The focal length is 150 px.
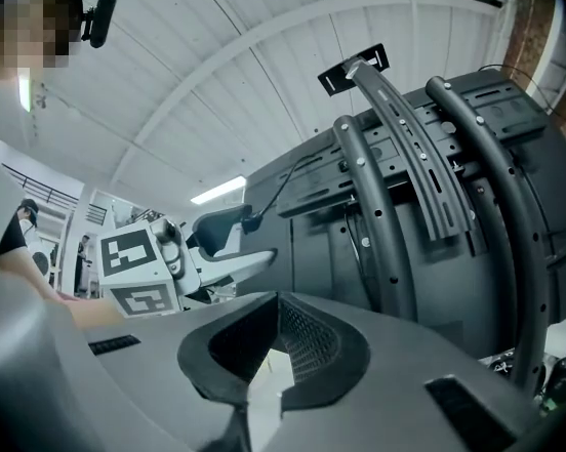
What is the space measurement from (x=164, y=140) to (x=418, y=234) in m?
2.50

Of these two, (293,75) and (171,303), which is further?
(293,75)

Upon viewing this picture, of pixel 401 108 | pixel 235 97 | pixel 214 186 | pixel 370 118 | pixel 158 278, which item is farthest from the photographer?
pixel 214 186

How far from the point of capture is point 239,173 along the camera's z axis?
2.53 meters

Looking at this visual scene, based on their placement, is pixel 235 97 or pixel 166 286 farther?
pixel 235 97

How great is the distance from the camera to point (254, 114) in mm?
1495

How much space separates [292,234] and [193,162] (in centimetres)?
238.1

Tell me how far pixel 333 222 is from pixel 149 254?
0.34m

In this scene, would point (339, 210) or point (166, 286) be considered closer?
point (166, 286)

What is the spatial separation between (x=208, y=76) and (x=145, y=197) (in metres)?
2.97

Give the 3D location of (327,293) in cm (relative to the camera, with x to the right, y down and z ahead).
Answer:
(10.1, 15.6, 33.8)

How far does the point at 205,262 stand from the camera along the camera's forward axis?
16.3 centimetres

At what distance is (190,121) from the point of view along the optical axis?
1.41 m

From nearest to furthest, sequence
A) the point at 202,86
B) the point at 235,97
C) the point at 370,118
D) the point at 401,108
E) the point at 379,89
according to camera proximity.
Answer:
the point at 401,108, the point at 379,89, the point at 370,118, the point at 202,86, the point at 235,97

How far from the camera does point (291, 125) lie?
169.6 cm

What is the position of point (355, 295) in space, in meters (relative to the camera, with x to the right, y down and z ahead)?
(0.137, 0.135, 0.272)

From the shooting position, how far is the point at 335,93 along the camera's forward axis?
463 millimetres

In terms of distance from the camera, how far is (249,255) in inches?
7.03

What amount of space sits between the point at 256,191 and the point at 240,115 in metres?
1.46

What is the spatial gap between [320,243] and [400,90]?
6.945 feet

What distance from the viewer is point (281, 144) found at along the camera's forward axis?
6.528 ft

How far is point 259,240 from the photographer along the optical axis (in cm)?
53.2

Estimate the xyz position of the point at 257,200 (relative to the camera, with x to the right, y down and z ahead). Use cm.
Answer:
(-10.0, -10.1, 60.3)
